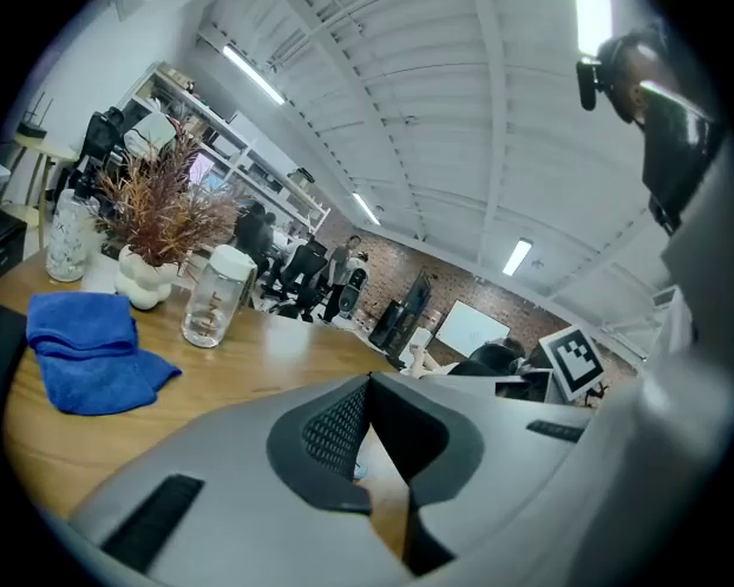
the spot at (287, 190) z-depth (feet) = 9.4
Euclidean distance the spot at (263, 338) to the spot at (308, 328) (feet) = 0.7
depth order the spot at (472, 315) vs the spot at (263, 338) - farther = spot at (472, 315)
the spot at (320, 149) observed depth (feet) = 9.0
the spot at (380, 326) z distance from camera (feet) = 11.4
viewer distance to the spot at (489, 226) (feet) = 7.7
